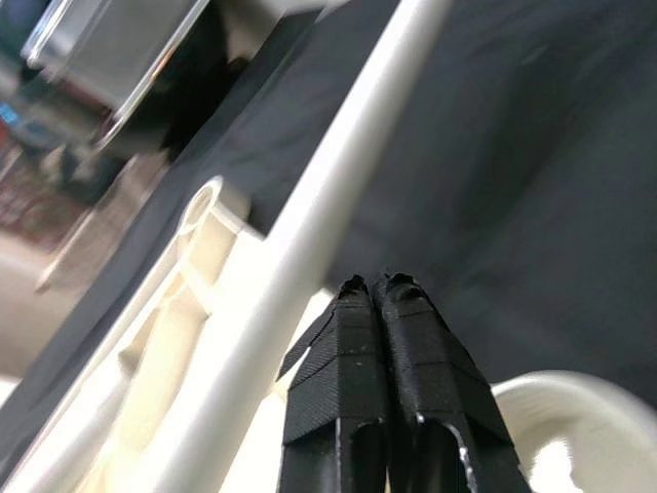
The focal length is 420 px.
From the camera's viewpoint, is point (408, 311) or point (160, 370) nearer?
point (408, 311)

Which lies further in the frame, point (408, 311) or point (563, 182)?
point (563, 182)

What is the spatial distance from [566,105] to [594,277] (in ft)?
0.264

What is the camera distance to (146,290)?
1.129 ft

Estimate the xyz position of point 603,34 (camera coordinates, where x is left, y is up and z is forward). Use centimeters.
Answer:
(-11.6, 8.6, 17.5)

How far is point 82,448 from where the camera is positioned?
0.867 ft

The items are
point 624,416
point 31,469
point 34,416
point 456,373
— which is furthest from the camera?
point 34,416

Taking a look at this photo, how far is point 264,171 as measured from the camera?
14.55 inches

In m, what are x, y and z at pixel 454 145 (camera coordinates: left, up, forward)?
(-0.062, 0.046, 0.206)

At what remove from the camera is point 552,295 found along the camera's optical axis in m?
0.134

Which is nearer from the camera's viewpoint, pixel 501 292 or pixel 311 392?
pixel 311 392

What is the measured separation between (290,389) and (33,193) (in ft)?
3.738

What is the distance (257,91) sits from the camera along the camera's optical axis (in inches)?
22.43

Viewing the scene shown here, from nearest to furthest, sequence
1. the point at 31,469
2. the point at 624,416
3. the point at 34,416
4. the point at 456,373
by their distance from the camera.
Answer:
1. the point at 456,373
2. the point at 624,416
3. the point at 31,469
4. the point at 34,416

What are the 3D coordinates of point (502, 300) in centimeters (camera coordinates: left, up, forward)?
(-6.1, -2.3, 14.5)

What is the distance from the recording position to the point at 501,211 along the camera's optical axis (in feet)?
0.542

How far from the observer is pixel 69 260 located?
1.015m

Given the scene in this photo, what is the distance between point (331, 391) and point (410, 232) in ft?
0.463

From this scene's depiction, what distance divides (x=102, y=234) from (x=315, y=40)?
2.646ft

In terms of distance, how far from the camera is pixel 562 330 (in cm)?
12.6

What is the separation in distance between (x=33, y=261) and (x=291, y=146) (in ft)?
3.236

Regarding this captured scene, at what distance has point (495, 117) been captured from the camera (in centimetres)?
19.6

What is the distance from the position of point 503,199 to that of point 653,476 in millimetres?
102
